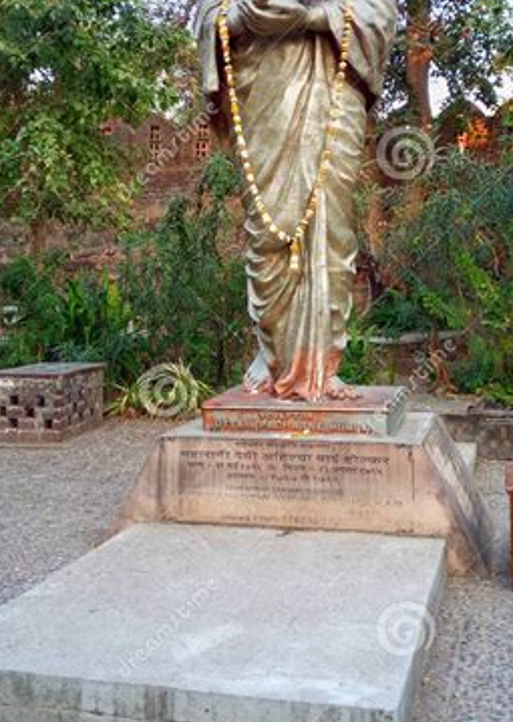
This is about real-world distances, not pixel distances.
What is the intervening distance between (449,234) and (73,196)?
362 centimetres

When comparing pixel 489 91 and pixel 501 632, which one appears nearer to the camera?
pixel 501 632

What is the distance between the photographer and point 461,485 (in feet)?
13.6

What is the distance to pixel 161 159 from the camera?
12.2m

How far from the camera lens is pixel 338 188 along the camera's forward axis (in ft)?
14.0

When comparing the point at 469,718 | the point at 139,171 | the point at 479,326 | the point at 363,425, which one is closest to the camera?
the point at 469,718

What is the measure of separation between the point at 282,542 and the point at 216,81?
6.73 ft

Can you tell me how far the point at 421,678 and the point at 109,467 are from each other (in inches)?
157

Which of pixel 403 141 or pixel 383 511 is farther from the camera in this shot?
pixel 403 141

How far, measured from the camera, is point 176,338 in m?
8.95

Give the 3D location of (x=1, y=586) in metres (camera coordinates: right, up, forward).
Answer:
(-1.05, -0.92, 4.11)

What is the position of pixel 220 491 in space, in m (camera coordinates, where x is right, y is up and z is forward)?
(-0.15, -0.55, 4.20)

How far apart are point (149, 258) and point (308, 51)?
536cm

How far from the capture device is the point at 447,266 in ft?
30.3

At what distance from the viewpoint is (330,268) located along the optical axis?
4.33m

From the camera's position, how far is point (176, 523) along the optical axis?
13.9ft

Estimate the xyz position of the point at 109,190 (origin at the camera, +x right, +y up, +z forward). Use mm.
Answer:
(-1441, 1682, 9525)

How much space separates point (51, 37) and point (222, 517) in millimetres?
6131

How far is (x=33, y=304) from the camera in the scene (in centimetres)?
944

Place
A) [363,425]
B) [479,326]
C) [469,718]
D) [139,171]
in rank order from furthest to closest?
[139,171] > [479,326] > [363,425] > [469,718]

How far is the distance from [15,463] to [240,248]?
3458mm

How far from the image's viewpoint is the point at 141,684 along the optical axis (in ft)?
8.69

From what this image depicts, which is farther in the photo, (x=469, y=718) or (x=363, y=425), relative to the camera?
(x=363, y=425)
